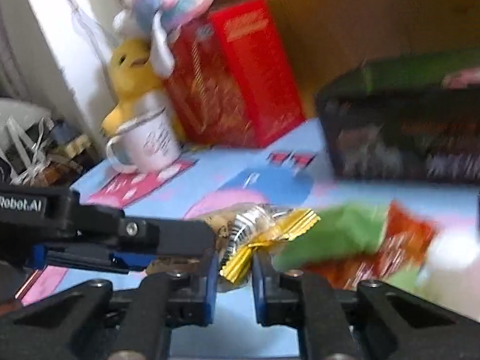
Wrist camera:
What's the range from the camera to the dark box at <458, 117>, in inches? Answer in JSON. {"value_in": 8.8}
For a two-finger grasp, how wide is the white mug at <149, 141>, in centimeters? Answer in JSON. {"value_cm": 11.9}
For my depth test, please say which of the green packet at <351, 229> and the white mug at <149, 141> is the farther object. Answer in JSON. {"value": "white mug"}
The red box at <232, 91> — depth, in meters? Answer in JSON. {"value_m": 0.476}
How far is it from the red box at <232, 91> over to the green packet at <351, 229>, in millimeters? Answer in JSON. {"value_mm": 304}
